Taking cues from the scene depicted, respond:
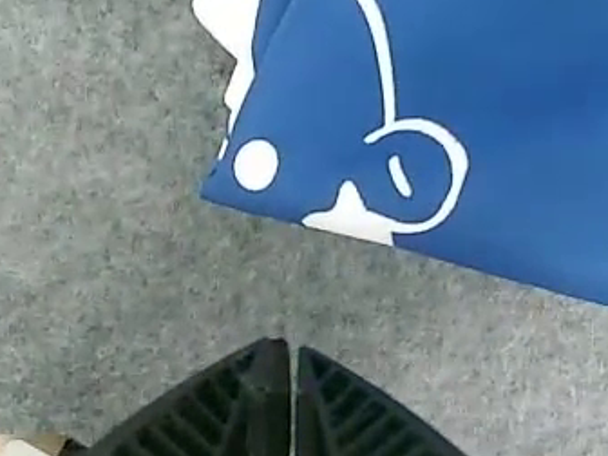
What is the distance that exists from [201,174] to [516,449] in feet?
0.444

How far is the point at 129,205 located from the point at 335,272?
0.205 feet

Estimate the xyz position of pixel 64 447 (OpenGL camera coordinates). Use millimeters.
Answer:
(-70, -64, -242)

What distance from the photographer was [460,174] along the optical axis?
7.29 inches

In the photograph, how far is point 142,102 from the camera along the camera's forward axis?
22.6 cm

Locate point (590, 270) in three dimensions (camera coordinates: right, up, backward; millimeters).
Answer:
(65, -10, -183)

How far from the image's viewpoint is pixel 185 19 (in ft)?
0.733

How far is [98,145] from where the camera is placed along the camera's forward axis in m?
0.227

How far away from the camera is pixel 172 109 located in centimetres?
22.8

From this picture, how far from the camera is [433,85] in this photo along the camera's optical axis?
18.4 centimetres

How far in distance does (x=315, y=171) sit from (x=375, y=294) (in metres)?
0.069

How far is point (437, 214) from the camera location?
0.187 m

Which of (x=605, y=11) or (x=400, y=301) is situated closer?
(x=605, y=11)

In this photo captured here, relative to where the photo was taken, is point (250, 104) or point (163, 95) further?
point (163, 95)

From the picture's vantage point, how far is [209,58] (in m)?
0.226

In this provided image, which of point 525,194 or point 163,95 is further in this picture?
point 163,95

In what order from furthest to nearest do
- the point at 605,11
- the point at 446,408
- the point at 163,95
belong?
the point at 446,408 → the point at 163,95 → the point at 605,11

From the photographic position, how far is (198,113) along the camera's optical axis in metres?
0.229

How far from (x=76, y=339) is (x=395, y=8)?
130 mm

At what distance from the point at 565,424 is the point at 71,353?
0.516 ft

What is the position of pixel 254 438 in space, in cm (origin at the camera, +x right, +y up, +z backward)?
(-0.7, -3.1, -12.1)

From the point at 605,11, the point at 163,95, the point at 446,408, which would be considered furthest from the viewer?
the point at 446,408

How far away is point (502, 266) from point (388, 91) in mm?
49
